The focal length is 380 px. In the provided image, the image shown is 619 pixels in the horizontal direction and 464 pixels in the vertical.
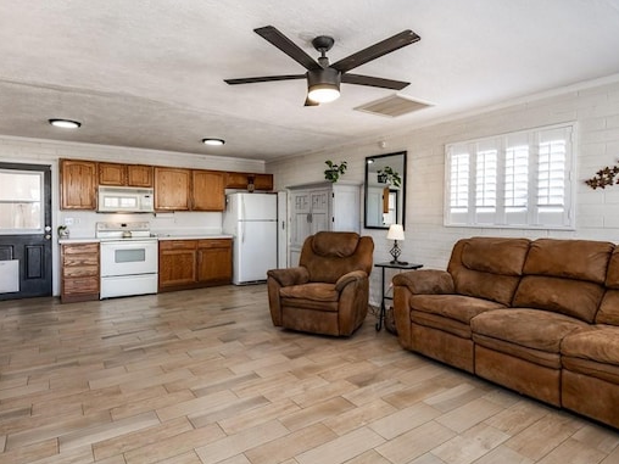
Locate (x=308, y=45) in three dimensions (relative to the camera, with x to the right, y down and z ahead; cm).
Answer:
(-1, -125, 260)

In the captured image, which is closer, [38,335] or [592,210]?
[592,210]

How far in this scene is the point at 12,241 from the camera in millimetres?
5558

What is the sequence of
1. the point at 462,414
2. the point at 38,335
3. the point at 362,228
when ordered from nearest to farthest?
the point at 462,414, the point at 38,335, the point at 362,228

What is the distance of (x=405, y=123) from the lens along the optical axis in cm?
467

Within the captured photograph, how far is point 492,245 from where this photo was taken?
11.8ft

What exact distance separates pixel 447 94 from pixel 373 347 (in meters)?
2.48

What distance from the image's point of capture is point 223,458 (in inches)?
77.6

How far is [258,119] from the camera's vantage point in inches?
180

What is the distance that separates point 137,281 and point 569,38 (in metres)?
5.95

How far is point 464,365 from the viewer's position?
299 centimetres

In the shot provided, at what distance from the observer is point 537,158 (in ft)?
11.9

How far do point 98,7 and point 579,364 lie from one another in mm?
3490

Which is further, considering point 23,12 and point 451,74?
point 451,74

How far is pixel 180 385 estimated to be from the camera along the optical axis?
9.26 ft

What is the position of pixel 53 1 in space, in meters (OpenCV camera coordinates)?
(-1.39, -1.24, 2.08)

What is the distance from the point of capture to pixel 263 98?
148 inches

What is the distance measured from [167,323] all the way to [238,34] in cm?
332

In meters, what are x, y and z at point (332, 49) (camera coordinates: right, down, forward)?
(0.15, -1.25, 2.65)

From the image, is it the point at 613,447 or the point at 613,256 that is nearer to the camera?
the point at 613,447

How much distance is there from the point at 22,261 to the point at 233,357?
4.28 meters

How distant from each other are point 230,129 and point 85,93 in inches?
72.0

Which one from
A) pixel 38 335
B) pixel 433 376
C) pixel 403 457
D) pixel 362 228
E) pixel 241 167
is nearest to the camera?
pixel 403 457
